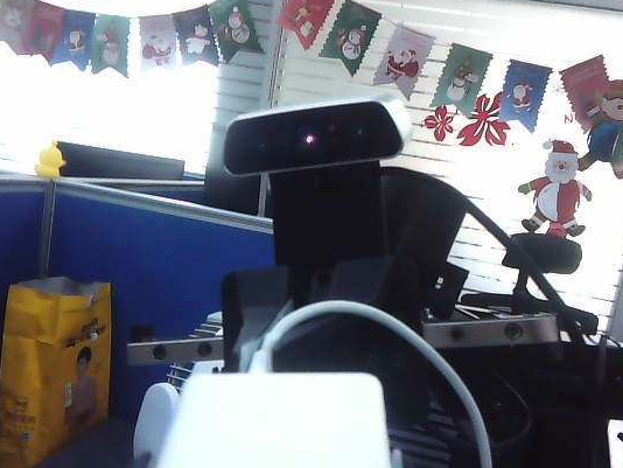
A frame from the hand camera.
Query: What is the distance between pixel (460,48) and pixel (329,182), measured point to point in meters?
Result: 1.62 metres
Query: From the viewpoint of this shot, is pixel (236,325) under 0.4 metres away?
Result: yes
Query: Which of these two is further from the camera: pixel (615,63), pixel (88,86)?
Result: pixel (88,86)
Query: Need depth of pixel (559,208) from the camera. I need it in meters.
Result: 1.66 metres
